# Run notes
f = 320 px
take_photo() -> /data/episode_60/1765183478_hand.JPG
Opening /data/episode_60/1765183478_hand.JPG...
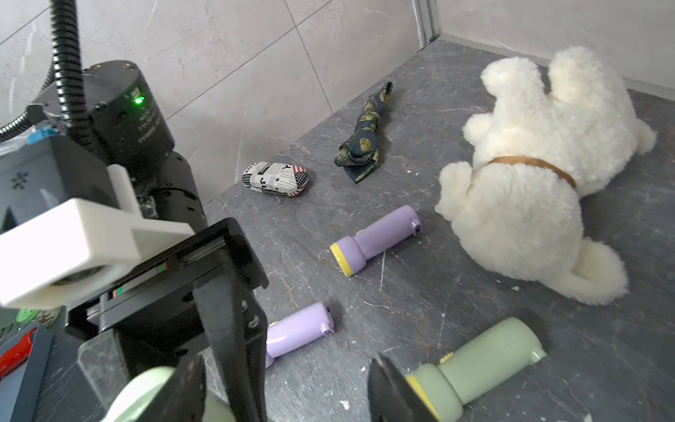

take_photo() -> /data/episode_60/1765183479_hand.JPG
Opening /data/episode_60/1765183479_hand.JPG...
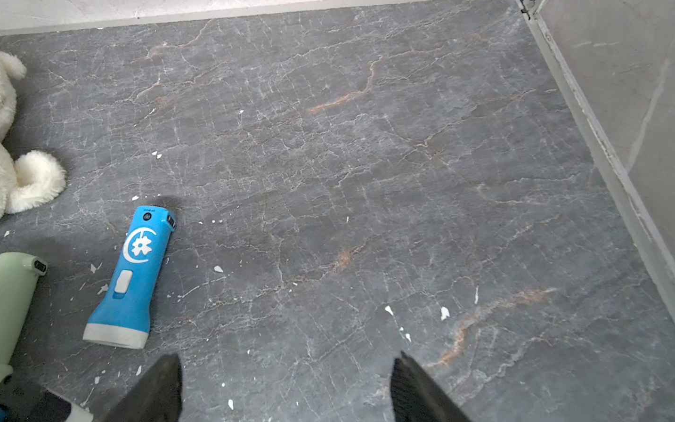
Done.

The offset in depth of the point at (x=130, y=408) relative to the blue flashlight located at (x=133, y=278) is -18.2 cm.
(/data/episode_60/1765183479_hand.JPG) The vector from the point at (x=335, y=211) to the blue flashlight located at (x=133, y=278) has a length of 19.2 cm.
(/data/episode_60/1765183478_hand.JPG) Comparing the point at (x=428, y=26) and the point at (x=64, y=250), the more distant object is the point at (x=428, y=26).
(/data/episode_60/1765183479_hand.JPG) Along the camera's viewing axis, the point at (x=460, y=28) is 42.9 cm out.
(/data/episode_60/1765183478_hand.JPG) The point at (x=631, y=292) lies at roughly 34.1 cm from the camera.
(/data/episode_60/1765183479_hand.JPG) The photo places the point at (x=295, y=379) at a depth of 26.8 cm.
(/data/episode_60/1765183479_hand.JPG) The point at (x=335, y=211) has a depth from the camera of 32.3 cm.
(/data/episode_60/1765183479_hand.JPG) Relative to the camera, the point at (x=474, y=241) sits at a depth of 32.5 cm.
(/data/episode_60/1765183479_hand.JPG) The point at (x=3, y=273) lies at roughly 24.3 cm from the camera.
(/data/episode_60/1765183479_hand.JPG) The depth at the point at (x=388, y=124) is 36.6 cm.
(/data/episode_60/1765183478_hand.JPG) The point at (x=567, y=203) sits 33.1 cm from the camera.
